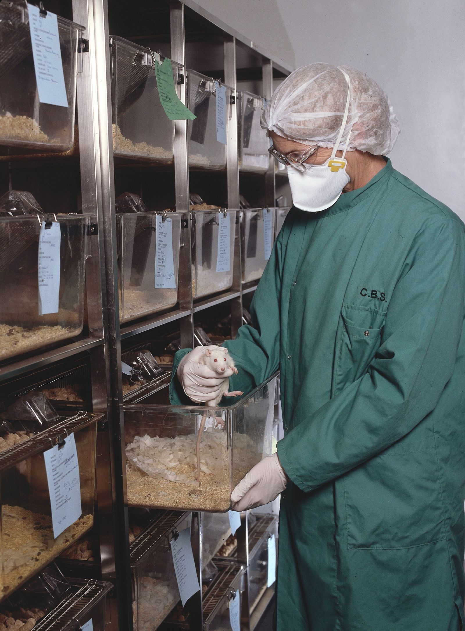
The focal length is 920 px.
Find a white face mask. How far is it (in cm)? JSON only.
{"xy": [321, 177], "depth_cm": 158.2}
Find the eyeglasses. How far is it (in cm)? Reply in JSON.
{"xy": [294, 157], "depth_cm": 158.8}
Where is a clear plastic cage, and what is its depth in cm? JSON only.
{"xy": [178, 450], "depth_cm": 152.0}
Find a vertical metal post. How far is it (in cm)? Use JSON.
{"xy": [234, 183], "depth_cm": 220.5}
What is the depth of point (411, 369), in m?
1.42
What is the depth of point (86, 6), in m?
1.51
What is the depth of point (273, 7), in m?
2.64
